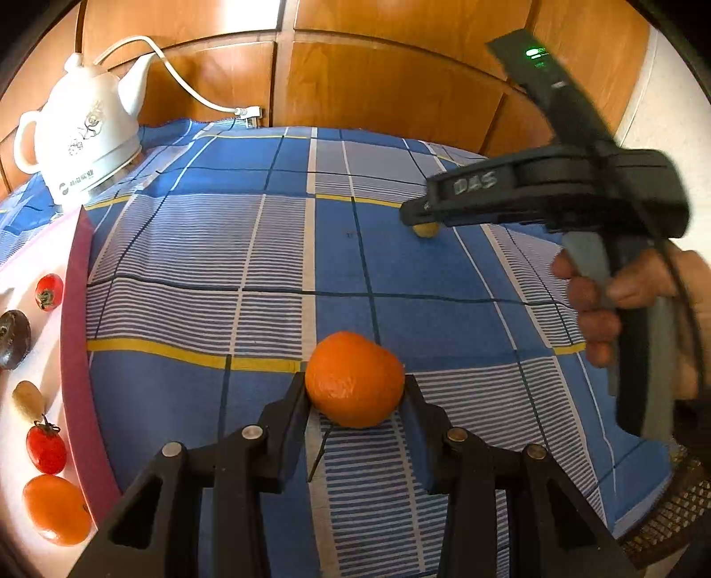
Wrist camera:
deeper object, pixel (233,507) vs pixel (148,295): pixel (148,295)
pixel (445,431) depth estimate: 79 mm
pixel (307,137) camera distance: 308 mm
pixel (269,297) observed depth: 150 mm
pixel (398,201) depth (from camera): 241 mm
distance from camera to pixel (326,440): 107 mm
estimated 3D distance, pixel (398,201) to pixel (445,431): 216 mm
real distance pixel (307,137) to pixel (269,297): 273 mm
